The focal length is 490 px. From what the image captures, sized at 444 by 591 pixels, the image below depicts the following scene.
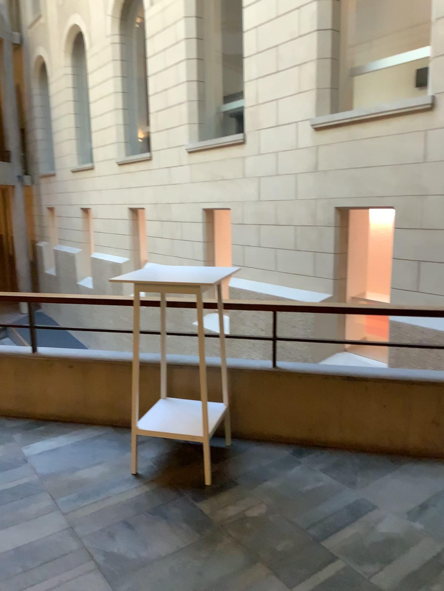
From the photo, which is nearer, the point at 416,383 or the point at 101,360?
the point at 416,383

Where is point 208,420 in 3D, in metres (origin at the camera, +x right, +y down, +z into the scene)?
(-0.07, 0.76, 2.84)

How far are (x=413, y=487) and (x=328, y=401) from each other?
0.70m

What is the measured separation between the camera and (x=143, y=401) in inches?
131

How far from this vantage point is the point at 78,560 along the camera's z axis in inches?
85.9

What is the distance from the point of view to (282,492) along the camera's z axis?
8.84ft

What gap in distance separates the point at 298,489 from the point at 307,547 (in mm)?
456

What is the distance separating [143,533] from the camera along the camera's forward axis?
7.75 ft

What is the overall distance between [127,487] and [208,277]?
126 cm

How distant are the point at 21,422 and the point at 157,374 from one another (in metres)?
1.12

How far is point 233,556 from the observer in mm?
2213

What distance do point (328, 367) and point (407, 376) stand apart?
1.58 feet

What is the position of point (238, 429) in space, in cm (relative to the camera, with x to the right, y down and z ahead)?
(12, 96, 334)

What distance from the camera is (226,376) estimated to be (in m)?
3.32

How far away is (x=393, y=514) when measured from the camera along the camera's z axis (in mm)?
2477

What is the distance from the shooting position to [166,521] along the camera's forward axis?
244 cm

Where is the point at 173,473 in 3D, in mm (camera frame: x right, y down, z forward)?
(-278, 1077, 2867)

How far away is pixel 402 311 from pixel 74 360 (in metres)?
2.29

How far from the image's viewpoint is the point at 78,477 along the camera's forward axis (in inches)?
112
